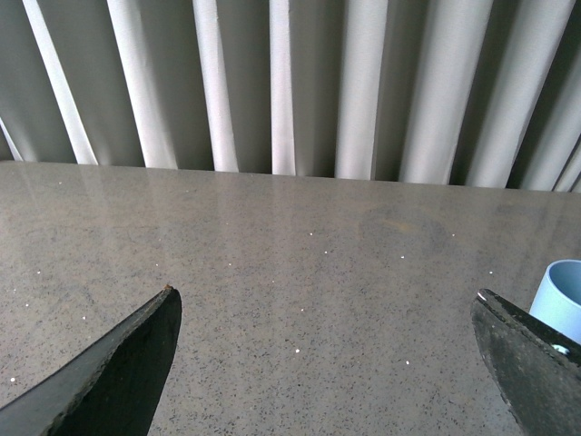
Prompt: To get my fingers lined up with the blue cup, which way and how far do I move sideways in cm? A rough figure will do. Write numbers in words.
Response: Right by twenty-two centimetres

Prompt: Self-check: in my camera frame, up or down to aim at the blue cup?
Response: Down

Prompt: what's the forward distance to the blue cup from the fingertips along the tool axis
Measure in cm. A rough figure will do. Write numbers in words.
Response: Sixteen centimetres

